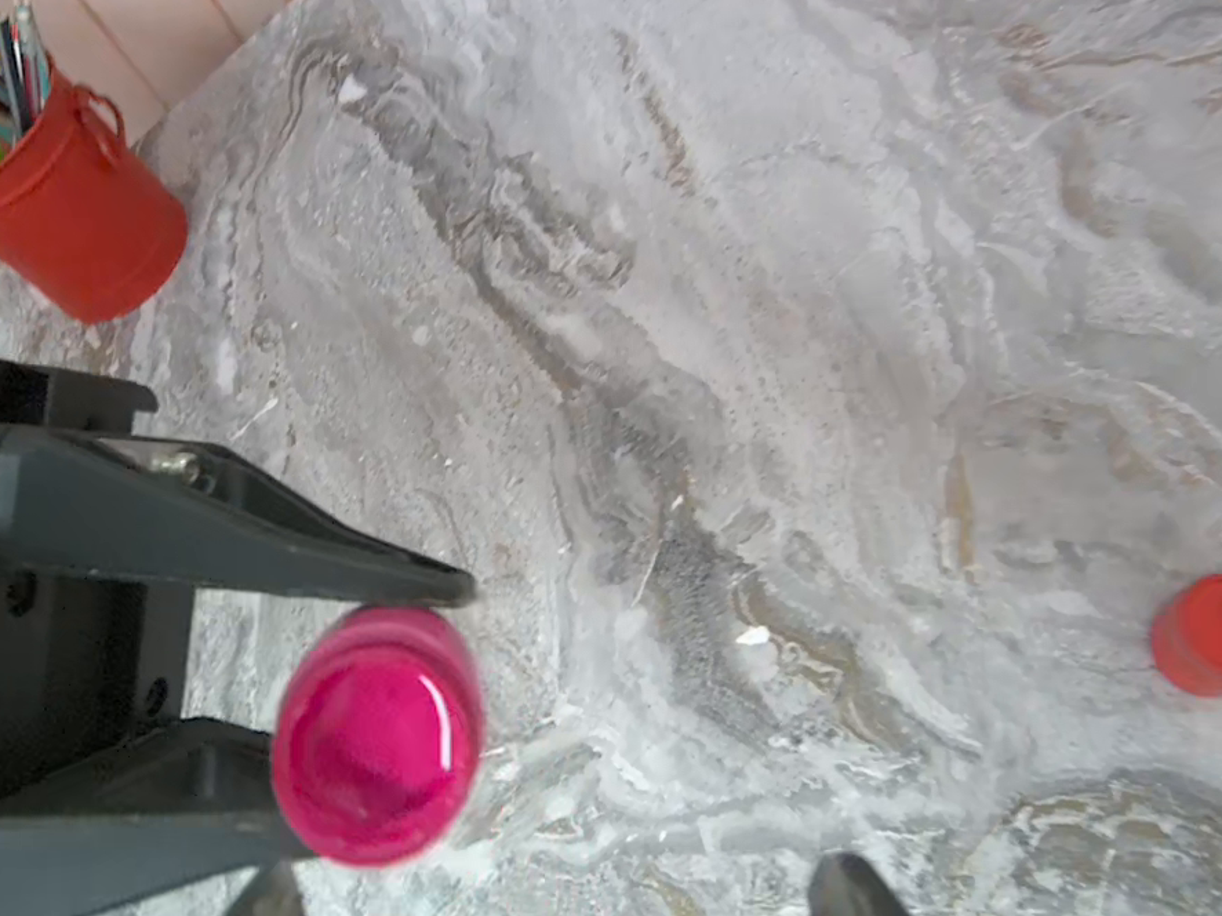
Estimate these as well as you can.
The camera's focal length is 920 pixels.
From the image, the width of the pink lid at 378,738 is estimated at 32 millimetres.
